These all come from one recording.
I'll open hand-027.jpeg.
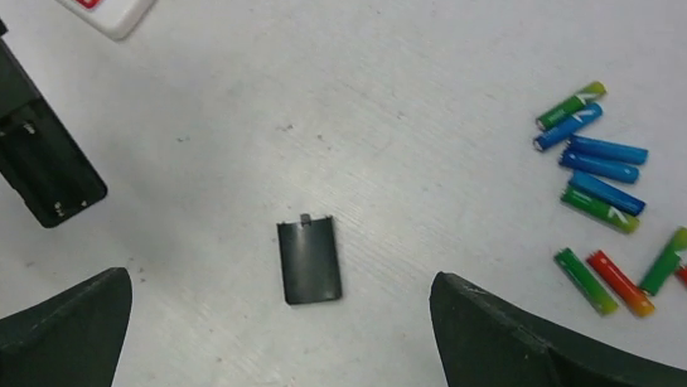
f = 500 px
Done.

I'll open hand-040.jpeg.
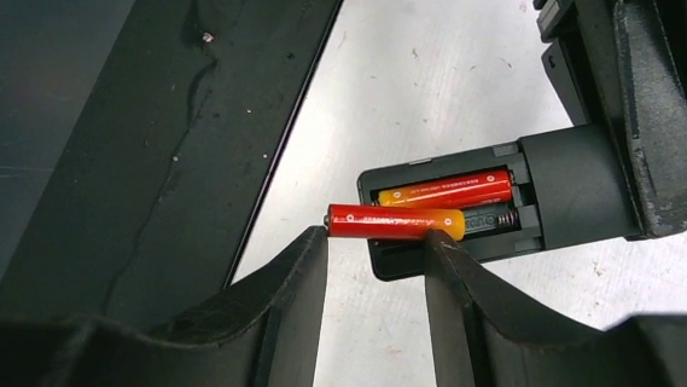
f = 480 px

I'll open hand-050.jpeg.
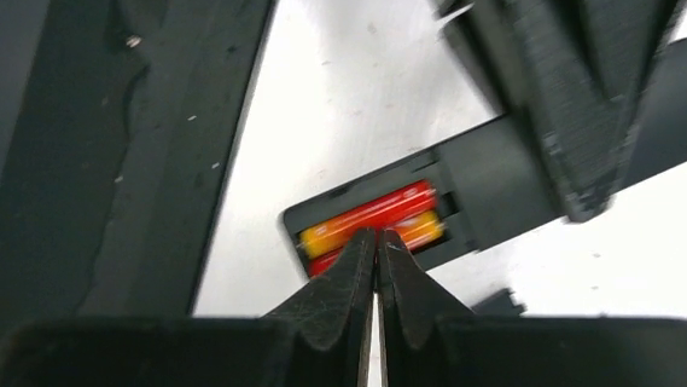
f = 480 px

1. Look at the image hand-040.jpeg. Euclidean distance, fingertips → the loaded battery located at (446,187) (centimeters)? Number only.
2.9
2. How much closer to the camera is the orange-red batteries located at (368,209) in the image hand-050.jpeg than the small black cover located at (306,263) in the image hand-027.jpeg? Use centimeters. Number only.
18.2
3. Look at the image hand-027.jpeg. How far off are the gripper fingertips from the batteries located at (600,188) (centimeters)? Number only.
24.1
